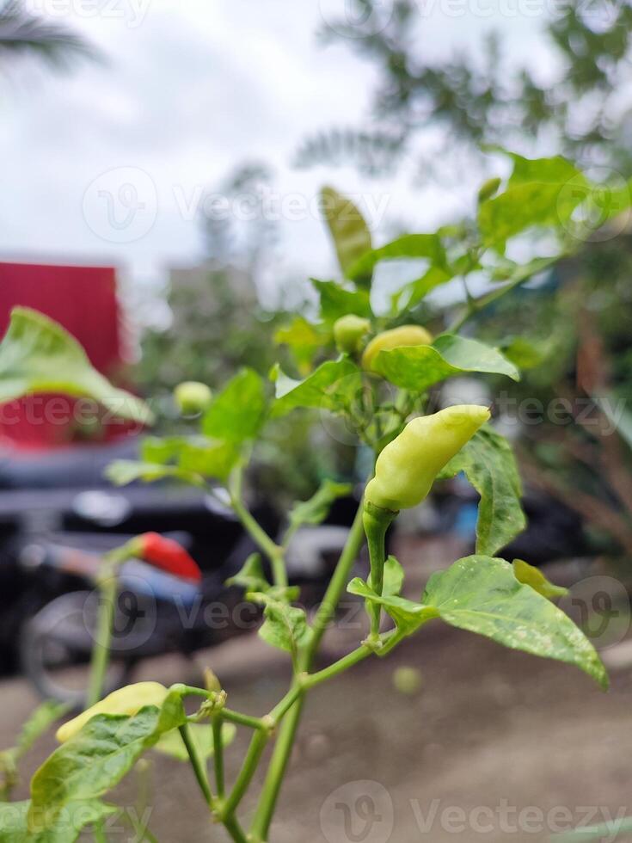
open gripper how much for the green chili pepper at (x=421, y=456)?
0.5 in.

what is distance of the leaf with spots at (x=509, y=612) to the camera
8.5 in.

